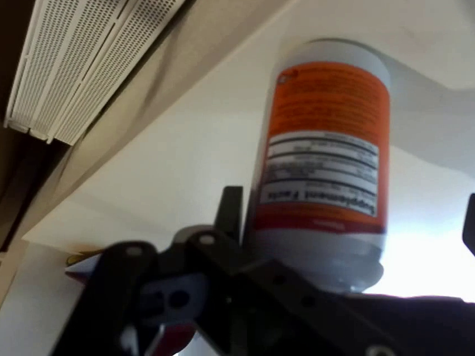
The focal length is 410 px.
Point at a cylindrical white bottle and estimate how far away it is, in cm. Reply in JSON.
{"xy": [320, 179], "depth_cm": 13.4}
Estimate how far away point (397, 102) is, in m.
0.18
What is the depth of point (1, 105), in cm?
69.4
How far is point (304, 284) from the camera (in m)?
0.09
